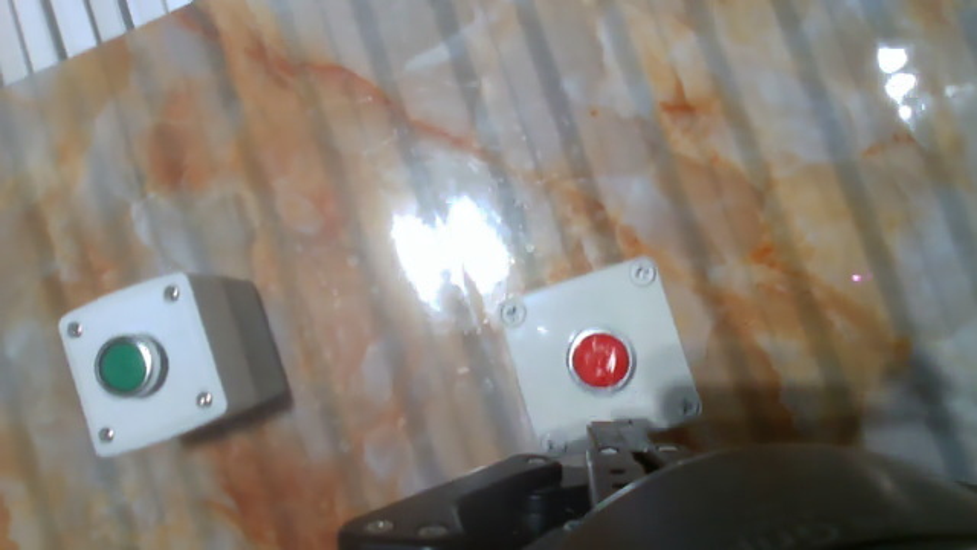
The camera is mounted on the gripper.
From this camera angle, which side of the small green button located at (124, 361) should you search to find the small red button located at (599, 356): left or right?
right
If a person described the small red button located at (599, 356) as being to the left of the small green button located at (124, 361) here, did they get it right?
no
